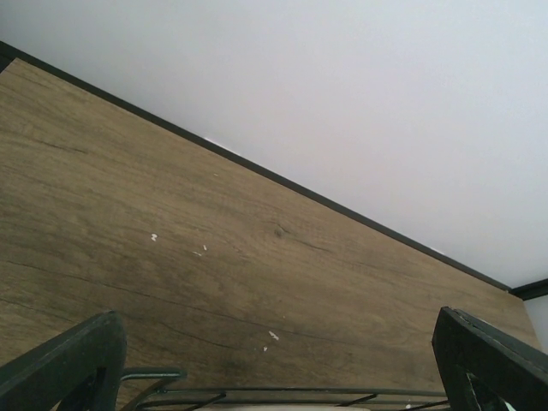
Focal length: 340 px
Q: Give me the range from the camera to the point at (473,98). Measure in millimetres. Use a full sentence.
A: The depth of the point at (473,98) is 440 mm.
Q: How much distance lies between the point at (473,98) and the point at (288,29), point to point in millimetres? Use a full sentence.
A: The distance of the point at (473,98) from the point at (288,29) is about 259 mm.
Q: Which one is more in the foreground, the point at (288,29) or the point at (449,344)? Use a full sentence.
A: Between the point at (288,29) and the point at (449,344), the one closer to the camera is the point at (449,344).
